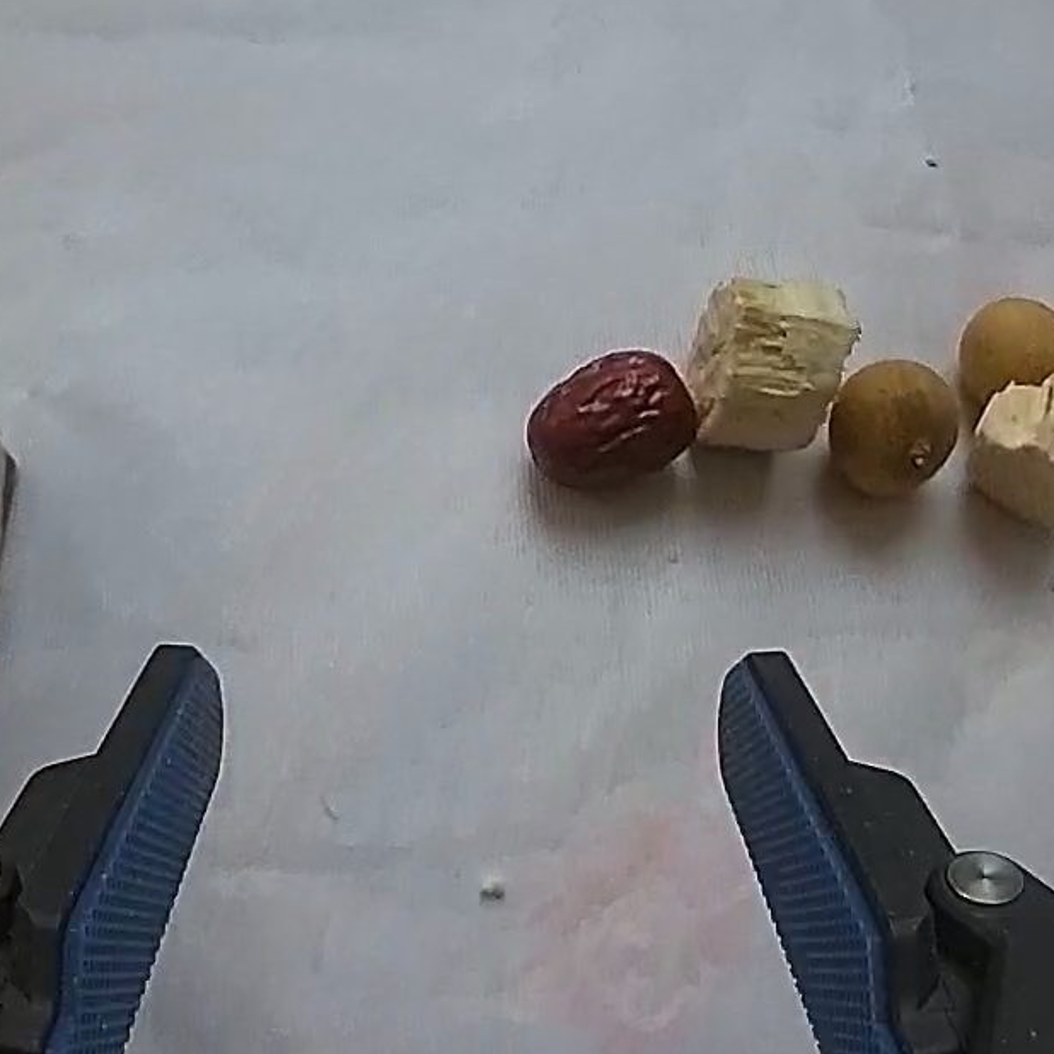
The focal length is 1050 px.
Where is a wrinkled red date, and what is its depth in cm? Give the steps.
Pixel: (616, 422)
Opposite edges: (533, 461), (685, 386)
Span in the image = √((685 − 533)² + (461 − 386)²) = 169 px
Actual span ≈ 2.8 cm
Distance = focal length × actual span / span in the image = 1050 × 2.8 / 169 = 17.4 cm
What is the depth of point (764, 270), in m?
0.203
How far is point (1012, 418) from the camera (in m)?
0.171
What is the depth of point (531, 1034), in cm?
13.8
